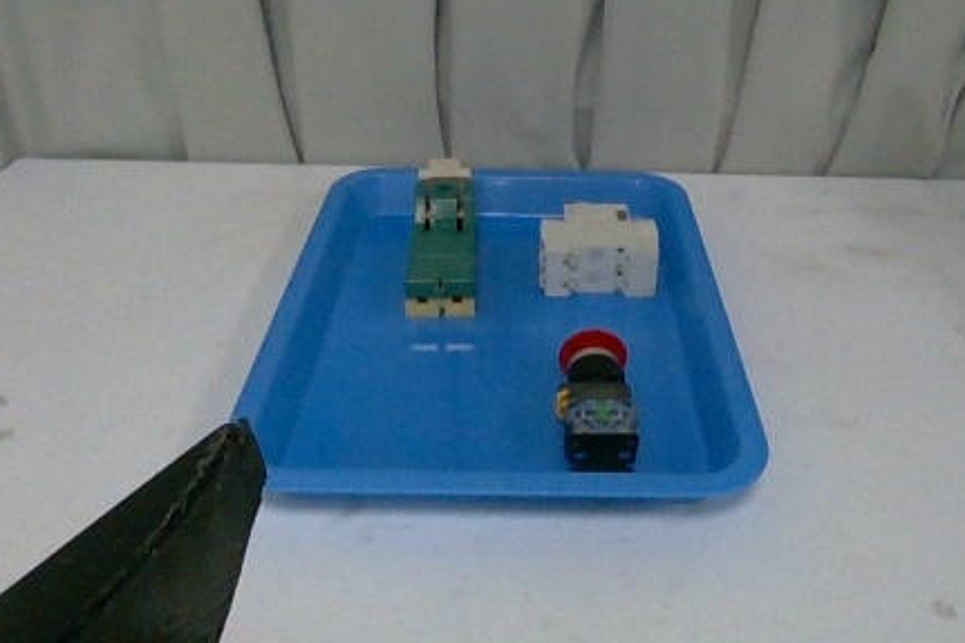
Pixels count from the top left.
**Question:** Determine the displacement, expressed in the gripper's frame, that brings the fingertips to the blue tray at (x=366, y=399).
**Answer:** It's 9.8 centimetres to the left, 25.3 centimetres down and 30.9 centimetres forward in the gripper's frame.

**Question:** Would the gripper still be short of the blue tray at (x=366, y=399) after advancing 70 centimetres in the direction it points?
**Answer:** No

